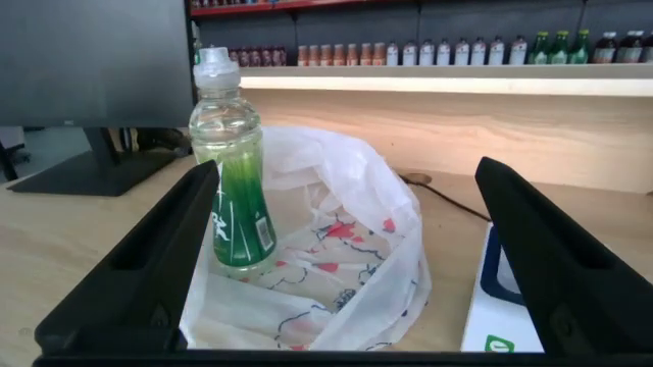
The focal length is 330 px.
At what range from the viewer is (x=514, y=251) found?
0.327 feet

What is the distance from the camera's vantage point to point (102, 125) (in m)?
0.644

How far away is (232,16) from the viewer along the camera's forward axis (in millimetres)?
2122

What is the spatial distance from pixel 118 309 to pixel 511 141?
606 mm

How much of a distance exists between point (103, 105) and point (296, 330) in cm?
58.0

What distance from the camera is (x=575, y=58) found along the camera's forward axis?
1578 millimetres

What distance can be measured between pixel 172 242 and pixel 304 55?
2023mm

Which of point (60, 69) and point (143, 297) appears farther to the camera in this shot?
point (60, 69)

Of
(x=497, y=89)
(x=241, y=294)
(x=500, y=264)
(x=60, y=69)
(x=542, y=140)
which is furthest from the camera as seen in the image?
(x=60, y=69)

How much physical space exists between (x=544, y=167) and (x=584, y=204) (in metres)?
0.083

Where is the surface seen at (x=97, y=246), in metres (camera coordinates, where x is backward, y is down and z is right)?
(-0.470, 0.088, -0.319)

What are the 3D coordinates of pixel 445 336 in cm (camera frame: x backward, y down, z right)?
(-30.5, 13.9, 10.9)

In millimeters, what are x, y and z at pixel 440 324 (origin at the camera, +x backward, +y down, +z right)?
(-316, 133, 108)

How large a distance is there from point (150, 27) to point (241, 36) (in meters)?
1.751

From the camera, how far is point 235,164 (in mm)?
332

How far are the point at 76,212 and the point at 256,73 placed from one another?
0.385 metres

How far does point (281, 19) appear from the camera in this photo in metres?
2.066

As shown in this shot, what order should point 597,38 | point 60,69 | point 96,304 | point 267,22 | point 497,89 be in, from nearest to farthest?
point 96,304 < point 497,89 < point 60,69 < point 597,38 < point 267,22

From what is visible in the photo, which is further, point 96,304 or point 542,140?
point 542,140

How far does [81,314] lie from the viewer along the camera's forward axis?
6.4 cm

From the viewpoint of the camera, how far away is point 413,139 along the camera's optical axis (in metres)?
0.614

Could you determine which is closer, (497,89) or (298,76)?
(497,89)

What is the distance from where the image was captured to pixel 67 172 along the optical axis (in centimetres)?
71.1
